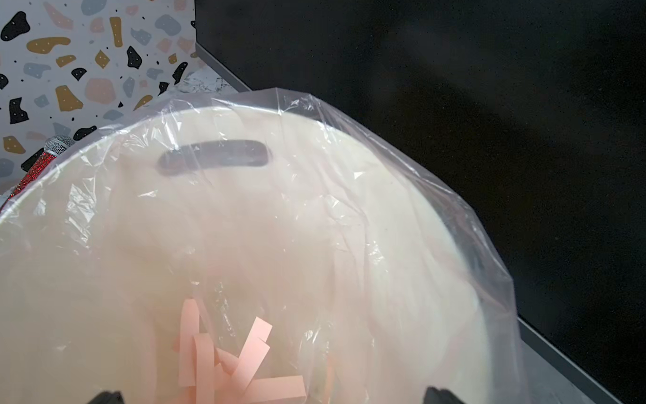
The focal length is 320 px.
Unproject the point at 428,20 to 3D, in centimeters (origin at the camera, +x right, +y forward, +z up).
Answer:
(6.8, 23.4, 11.2)

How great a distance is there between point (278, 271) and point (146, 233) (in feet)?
0.409

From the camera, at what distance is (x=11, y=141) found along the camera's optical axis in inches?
19.93

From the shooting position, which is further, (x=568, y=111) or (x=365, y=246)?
(x=365, y=246)

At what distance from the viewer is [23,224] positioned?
15.9 centimetres

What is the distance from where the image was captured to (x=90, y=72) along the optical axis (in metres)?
0.570

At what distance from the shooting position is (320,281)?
0.319 m

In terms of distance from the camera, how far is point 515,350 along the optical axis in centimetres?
13.7

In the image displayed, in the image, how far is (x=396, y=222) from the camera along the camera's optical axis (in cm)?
21.1

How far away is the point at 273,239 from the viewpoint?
28.4 cm

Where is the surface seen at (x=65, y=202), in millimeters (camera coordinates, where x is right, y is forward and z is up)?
(-162, 178, 0)

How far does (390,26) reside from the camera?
9.94 inches

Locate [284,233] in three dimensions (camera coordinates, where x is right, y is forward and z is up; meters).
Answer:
(-0.035, 0.280, -0.026)

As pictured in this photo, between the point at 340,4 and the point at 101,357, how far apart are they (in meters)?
0.309

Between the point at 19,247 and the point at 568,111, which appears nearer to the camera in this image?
the point at 19,247

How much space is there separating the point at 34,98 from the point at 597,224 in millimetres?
760

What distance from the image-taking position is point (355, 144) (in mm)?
207

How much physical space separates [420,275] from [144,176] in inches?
7.88

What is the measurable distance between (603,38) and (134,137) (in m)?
0.264

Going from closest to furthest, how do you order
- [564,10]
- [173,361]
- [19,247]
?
[19,247] < [564,10] < [173,361]

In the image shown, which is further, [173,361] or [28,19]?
[28,19]

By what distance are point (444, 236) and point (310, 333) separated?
0.226 m

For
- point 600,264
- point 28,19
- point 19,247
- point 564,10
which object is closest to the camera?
point 19,247
